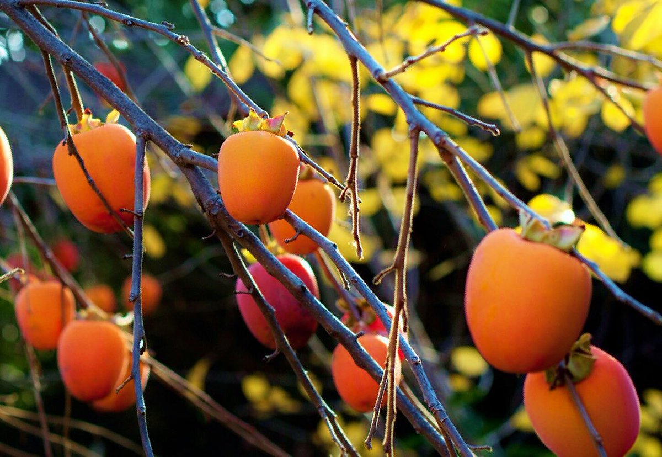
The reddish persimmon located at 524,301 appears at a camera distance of 23.1 in.
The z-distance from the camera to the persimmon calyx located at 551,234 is 23.4 in.
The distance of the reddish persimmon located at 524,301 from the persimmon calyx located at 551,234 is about 1.6 in.
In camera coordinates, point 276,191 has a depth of 26.0 in.
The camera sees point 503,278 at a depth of 23.1 in.
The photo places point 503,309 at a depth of 23.2 in.
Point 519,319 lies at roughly 23.1 in from the camera.
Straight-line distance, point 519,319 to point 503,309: 0.4 in.
